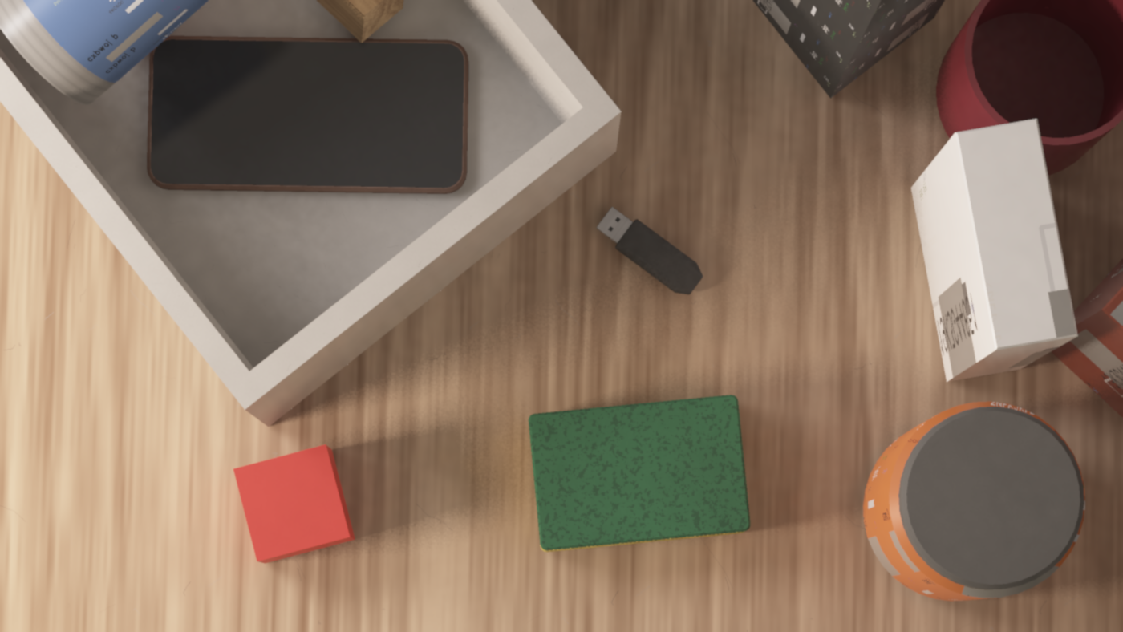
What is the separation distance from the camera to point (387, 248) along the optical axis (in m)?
1.57

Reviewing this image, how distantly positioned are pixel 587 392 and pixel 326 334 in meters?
0.16

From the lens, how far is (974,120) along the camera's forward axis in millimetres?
1502

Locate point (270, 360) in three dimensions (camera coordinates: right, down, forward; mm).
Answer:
(-121, 18, 1448)

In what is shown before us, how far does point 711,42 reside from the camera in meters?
1.58

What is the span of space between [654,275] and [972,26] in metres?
0.19

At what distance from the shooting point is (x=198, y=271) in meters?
1.57

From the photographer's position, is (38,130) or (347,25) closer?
(38,130)

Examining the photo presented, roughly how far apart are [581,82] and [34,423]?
0.30 m

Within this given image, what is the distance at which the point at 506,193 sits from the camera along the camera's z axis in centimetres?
145.5

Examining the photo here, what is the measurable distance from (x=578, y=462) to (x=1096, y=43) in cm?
29.9

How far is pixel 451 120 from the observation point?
1567 mm

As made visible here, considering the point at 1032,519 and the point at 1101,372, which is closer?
the point at 1032,519

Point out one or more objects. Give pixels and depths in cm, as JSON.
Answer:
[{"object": "jar", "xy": [975, 503], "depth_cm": 141.7}, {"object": "box", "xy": [993, 251], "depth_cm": 139.7}]

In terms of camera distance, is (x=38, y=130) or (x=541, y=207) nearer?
(x=38, y=130)

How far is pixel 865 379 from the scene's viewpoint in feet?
5.14

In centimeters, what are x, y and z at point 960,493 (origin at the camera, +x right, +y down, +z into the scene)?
(16.2, 7.2, 141.7)

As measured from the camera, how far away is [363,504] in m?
1.56
